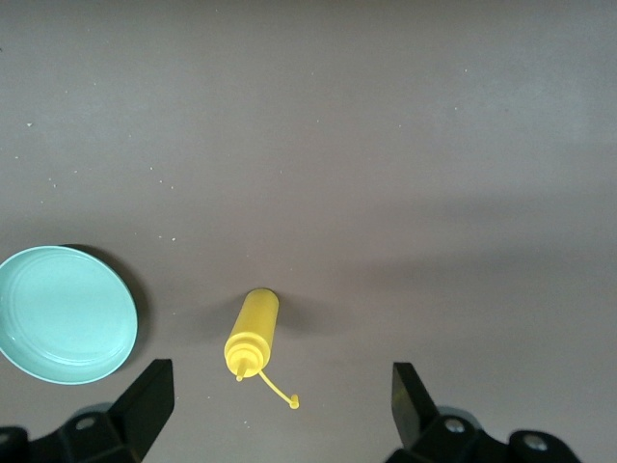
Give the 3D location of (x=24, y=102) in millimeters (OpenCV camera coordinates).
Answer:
(-353, -160, 455)

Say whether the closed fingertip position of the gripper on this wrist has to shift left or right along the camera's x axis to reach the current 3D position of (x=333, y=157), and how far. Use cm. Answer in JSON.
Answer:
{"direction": "right", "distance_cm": 3.9}

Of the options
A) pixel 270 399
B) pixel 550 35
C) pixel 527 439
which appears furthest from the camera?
pixel 270 399

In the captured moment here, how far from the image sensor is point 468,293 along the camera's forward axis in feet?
1.69

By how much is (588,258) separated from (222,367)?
20.95 inches

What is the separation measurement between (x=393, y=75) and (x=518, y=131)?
17.4 cm

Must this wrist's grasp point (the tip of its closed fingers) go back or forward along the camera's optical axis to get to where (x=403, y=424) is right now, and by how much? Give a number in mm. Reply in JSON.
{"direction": "back", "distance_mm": 35}

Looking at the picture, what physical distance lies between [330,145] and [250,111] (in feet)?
0.35

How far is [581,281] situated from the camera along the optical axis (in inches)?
20.15

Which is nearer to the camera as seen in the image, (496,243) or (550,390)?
(496,243)

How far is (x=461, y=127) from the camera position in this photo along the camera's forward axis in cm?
46.6

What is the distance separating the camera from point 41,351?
1.708 ft

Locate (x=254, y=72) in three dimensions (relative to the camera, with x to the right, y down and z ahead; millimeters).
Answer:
(-69, -194, 450)

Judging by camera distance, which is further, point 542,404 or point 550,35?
point 542,404

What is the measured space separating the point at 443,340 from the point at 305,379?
0.679 ft

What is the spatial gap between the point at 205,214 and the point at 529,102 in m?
0.43

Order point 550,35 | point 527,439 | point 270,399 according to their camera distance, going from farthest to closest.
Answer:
1. point 270,399
2. point 550,35
3. point 527,439

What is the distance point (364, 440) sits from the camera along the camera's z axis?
56.6 cm

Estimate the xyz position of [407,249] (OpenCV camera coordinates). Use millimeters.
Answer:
(129, 22, 499)

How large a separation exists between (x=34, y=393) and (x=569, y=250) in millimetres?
787

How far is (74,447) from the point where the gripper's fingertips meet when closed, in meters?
0.09

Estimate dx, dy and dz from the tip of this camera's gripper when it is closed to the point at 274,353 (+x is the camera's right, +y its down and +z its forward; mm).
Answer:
(-41, 112, 368)

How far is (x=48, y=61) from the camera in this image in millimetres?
445

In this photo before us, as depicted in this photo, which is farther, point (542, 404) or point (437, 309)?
point (542, 404)

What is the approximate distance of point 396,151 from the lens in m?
0.47

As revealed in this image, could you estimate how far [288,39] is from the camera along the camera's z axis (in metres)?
0.44

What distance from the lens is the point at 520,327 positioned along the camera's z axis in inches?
20.72
